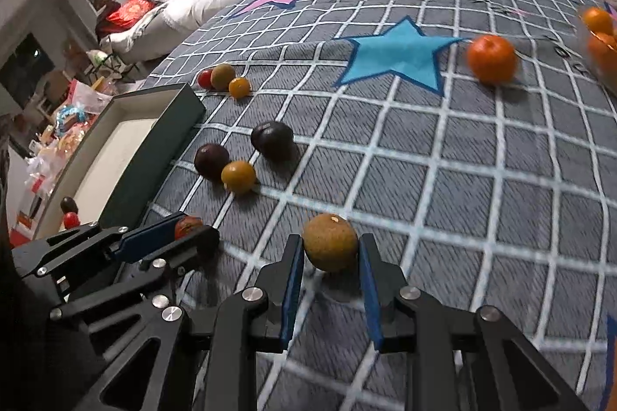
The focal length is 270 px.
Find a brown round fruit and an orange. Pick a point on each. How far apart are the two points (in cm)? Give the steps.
Brown round fruit: at (329, 237), depth ≈ 11.2 cm
Orange: at (492, 59), depth ≈ 14.7 cm
Offset in the image plane ≈ 15.4 cm
Depth offset = 14.7 − 11.2 = 3.5 cm
Total distance = √(offset in the image plane² + depth offset²) = √(15.4² + 3.5²) = 15.8 cm
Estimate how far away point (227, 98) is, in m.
0.241
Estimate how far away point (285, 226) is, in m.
0.150
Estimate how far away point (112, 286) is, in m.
0.081
